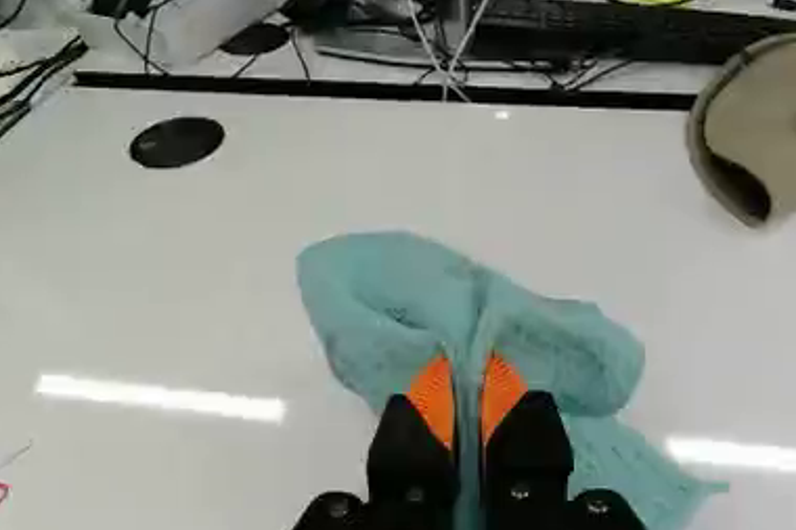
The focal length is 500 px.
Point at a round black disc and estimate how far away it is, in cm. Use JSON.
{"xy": [172, 143], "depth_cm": 50.1}
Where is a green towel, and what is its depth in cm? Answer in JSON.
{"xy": [390, 296], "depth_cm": 19.5}
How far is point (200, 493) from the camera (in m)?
0.28
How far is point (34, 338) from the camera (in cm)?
35.1
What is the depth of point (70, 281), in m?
0.38
